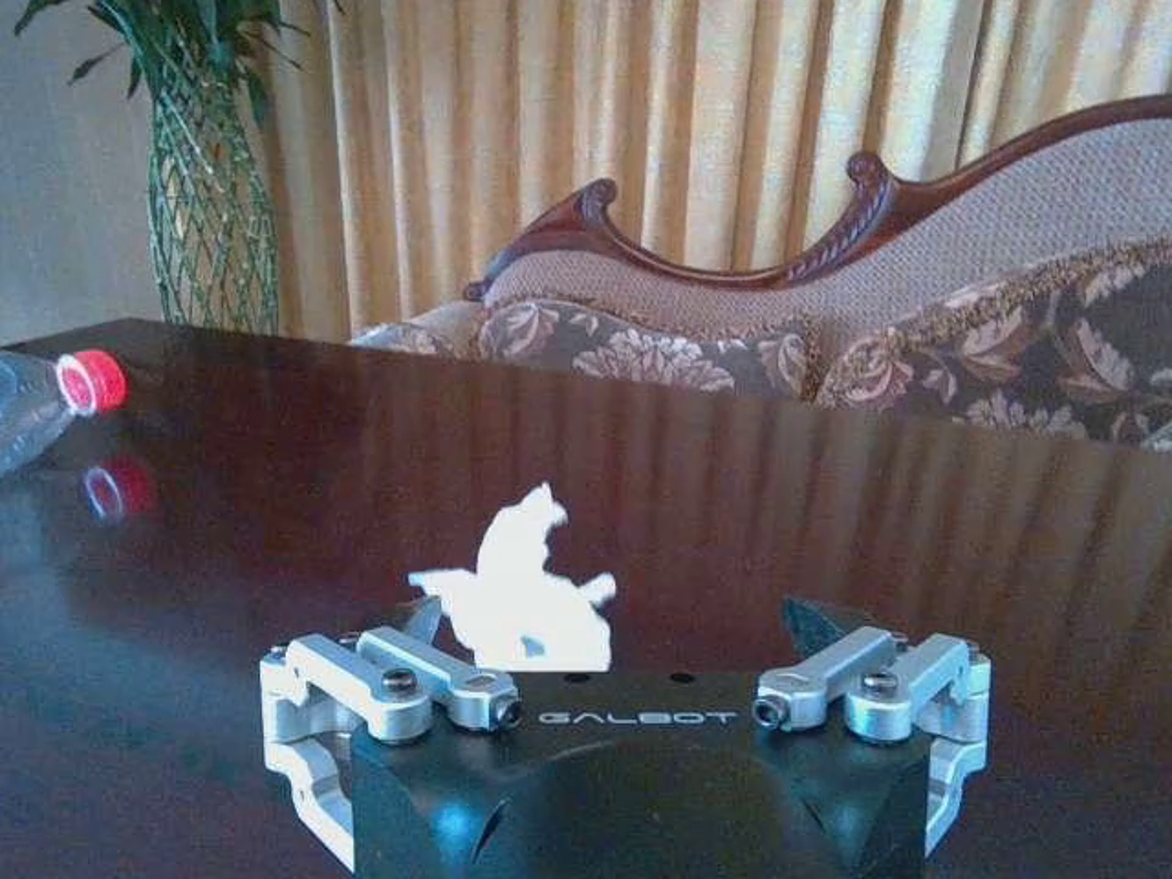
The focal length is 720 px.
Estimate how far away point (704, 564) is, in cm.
28.3
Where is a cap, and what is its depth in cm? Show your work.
Position in the image: (92, 379)
Opposite edges: (84, 352), (99, 410)
Size in pixels = sqrt((99 - 84)**2 + (410 - 352)**2) = 60 px
True size ~ 3.2 cm
Depth = focal length * true size / size in pixels = 720 * 3.2 / 60 = 38.4 cm
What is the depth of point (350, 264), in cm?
244.9
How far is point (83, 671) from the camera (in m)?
0.22
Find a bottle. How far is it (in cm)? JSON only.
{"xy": [46, 394], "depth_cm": 35.3}
